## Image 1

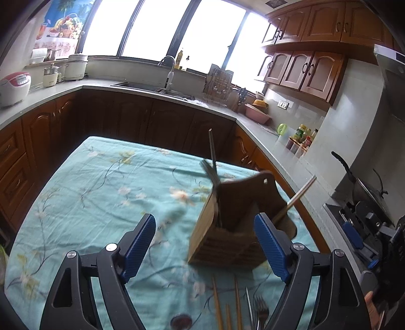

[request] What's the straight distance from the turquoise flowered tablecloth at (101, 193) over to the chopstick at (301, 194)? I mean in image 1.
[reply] 40.2 cm
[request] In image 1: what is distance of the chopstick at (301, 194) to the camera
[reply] 23.5 cm
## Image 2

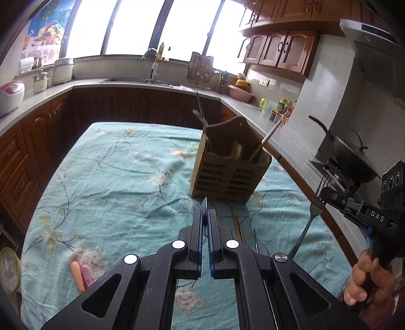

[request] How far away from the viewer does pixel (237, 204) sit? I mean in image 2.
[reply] 36.5 cm
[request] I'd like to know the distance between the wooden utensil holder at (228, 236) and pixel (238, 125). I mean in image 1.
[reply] 116.6 cm
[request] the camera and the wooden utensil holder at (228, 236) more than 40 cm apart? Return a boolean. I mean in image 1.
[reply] false
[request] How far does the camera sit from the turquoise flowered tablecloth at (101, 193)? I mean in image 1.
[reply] 28.9 cm
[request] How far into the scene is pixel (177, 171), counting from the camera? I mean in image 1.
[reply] 44.9 cm
